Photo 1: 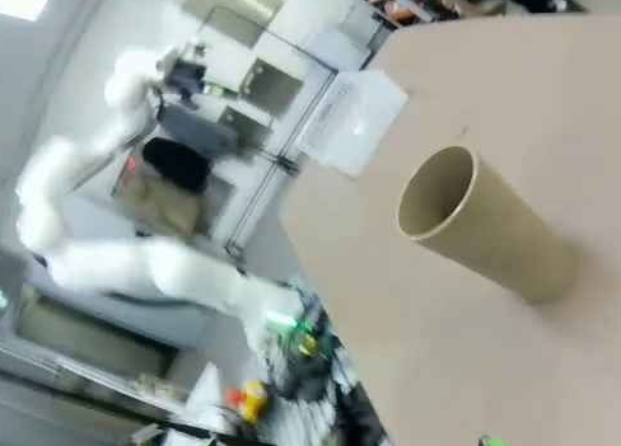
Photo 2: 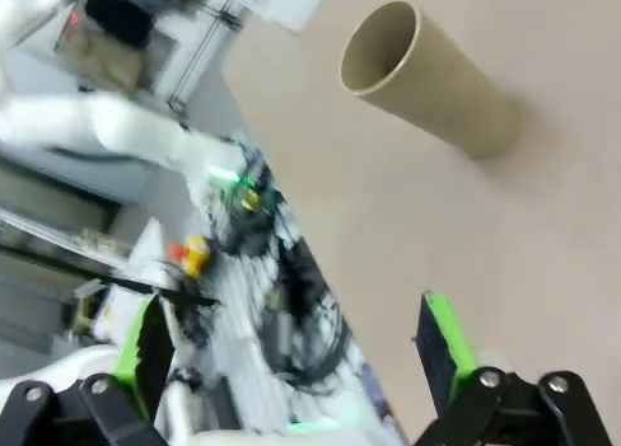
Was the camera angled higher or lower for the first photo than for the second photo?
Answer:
higher
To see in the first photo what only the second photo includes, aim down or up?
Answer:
down
